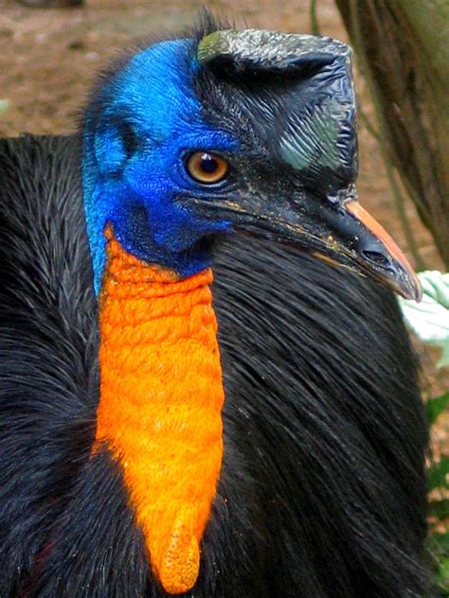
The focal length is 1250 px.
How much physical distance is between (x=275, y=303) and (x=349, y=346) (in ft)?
0.62

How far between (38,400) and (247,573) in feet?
1.68

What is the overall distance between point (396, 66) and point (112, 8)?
3.33 m

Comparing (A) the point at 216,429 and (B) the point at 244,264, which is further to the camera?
(B) the point at 244,264

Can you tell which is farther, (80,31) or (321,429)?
(80,31)

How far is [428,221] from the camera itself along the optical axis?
3240mm

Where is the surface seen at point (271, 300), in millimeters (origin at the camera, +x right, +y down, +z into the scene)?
(97, 3, 2598)

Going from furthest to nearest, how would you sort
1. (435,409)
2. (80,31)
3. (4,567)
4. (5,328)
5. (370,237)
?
(80,31)
(435,409)
(5,328)
(4,567)
(370,237)

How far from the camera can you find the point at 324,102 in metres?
1.70

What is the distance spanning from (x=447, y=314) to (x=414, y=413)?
678mm

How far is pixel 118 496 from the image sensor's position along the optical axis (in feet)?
6.24

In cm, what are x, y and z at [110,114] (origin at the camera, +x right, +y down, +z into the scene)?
(-17, -27, 182)

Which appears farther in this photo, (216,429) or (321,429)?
(321,429)

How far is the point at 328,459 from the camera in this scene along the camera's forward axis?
8.18ft

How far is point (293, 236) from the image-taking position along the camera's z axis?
1756 mm

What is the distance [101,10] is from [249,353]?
3.98m

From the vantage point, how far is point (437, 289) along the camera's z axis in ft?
7.22

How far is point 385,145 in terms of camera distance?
326cm

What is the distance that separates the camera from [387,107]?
3.18 meters

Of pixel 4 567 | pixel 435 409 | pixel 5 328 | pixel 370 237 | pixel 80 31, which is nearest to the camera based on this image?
pixel 370 237

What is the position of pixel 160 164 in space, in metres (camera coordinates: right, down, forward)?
(-0.09, -0.19, 1.78)

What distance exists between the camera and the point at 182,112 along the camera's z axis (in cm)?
174

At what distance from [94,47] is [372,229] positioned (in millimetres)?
4187
